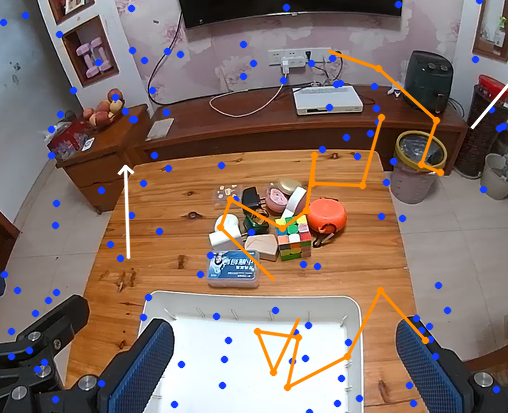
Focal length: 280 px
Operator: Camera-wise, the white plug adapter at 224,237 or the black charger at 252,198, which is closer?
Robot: The white plug adapter
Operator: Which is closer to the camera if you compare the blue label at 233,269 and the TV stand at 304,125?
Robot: The blue label
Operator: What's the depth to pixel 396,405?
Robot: 29.5 cm
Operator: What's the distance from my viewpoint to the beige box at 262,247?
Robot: 48.8 cm
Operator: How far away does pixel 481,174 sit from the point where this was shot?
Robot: 131.1 cm
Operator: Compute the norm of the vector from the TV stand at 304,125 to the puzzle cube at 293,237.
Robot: 91.3 cm
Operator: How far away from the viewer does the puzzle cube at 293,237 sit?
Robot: 45.7 cm
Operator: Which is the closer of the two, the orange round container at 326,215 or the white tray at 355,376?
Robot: The white tray
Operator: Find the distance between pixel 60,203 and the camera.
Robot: 183.0 cm
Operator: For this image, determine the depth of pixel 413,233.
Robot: 118.2 cm
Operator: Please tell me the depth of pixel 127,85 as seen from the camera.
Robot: 139.7 cm
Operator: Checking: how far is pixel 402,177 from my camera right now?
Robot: 121.3 cm
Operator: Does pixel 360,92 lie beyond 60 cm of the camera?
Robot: Yes
